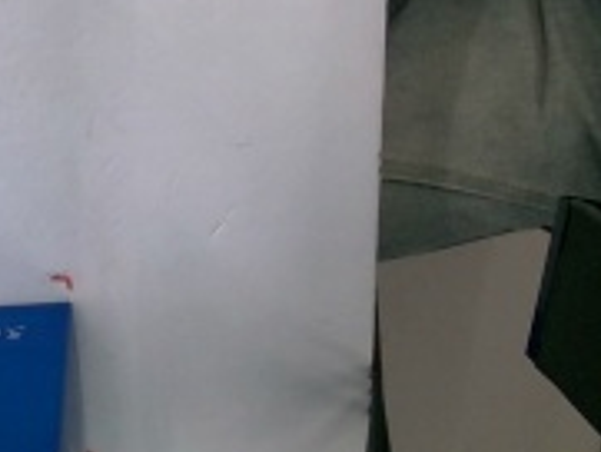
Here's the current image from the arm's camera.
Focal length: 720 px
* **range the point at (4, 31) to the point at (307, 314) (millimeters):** 189
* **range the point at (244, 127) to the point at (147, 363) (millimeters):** 122
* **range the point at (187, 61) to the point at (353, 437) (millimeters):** 210
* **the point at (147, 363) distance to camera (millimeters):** 342
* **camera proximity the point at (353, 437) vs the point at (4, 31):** point at (4, 31)
